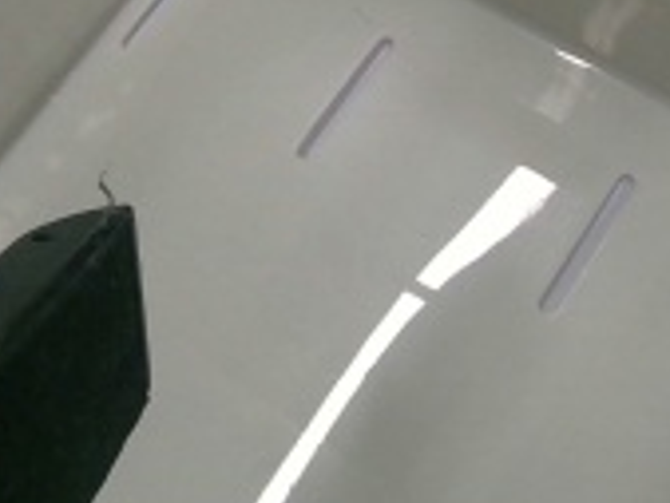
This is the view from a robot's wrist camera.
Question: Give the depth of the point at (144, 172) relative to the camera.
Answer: Approximately 24.6 cm.

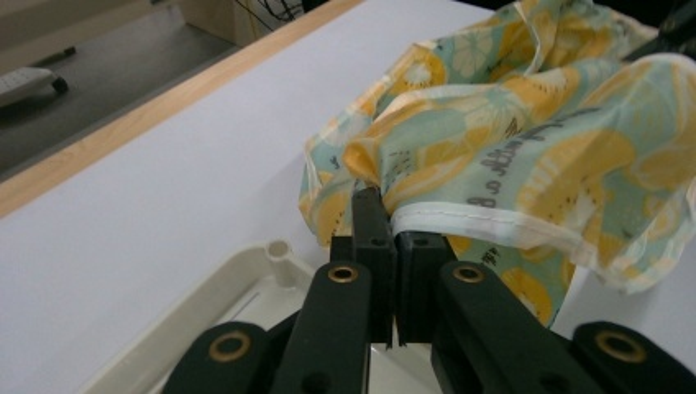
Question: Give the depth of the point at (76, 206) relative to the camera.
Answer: Approximately 41.2 cm.

